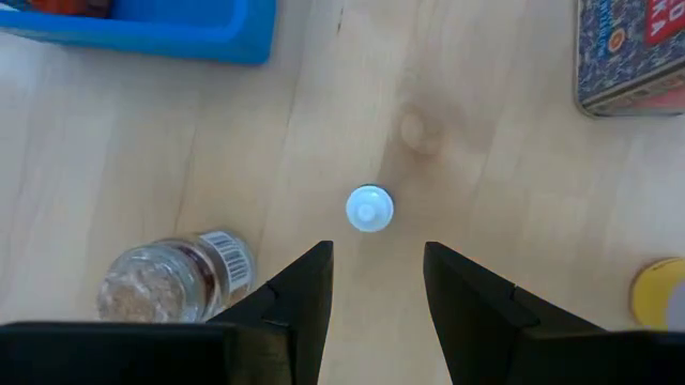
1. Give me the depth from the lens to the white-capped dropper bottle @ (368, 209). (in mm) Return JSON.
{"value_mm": 129}
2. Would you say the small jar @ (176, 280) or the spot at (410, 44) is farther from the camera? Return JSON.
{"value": "spot at (410, 44)"}
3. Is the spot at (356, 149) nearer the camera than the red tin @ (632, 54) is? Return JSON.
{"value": false}
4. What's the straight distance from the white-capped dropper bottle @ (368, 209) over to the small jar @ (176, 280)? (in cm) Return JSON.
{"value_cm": 7.3}
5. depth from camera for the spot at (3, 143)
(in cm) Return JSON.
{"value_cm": 18.8}
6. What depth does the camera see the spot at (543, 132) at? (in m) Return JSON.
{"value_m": 0.152}
